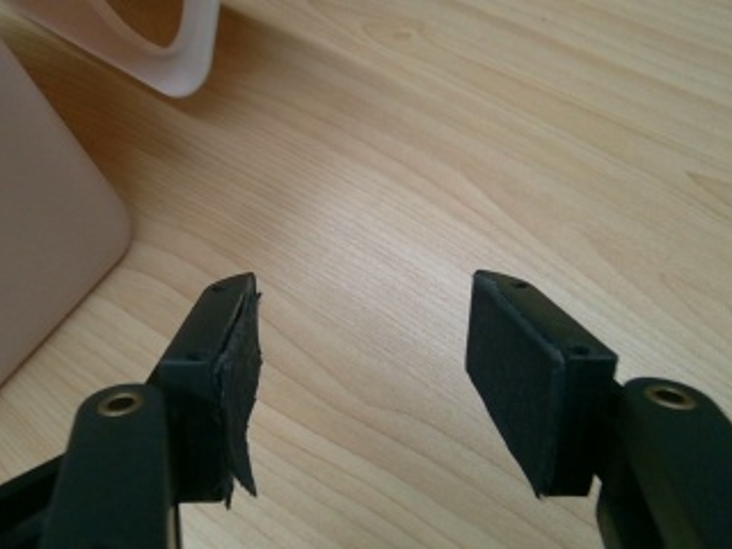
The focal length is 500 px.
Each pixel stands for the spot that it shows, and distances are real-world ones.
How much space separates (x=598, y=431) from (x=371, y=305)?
0.137 meters

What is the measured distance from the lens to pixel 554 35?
27.0 cm

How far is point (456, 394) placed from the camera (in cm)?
19.3

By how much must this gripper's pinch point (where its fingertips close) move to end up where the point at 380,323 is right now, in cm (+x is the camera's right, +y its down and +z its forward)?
(0.7, 1.2, 9.2)

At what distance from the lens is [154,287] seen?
0.691ft

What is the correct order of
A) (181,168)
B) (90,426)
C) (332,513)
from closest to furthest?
(90,426) → (332,513) → (181,168)

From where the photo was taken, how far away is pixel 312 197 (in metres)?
0.229

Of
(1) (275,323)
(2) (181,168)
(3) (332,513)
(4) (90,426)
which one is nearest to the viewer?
(4) (90,426)

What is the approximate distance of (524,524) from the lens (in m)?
0.176

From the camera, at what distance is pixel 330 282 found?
0.696 feet

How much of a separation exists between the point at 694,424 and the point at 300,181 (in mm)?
193

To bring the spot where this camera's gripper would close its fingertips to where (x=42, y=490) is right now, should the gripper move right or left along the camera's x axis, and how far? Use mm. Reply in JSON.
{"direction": "left", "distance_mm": 42}

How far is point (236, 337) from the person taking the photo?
8.1 centimetres

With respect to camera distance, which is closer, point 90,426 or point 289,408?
point 90,426

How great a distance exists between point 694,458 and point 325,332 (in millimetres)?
153

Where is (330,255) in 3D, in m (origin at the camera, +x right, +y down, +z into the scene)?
(-0.016, -0.009, 0.217)

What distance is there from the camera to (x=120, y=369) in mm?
196

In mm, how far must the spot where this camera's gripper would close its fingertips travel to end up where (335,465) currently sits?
94

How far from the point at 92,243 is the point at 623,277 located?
0.714ft

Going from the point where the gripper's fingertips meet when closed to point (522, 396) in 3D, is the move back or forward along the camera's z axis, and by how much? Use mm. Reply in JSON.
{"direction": "back", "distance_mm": 29}

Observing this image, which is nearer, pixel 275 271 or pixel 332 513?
pixel 332 513

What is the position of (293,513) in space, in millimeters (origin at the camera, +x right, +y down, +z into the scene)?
(-26, 86, 175)

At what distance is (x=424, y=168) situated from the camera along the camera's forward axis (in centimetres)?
23.6

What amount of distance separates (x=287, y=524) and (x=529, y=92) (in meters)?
0.225

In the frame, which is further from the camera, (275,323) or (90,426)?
(275,323)

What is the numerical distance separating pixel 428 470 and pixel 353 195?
4.77 inches

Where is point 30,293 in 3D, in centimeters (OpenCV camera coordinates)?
(-12.7, 0.7, 17.7)
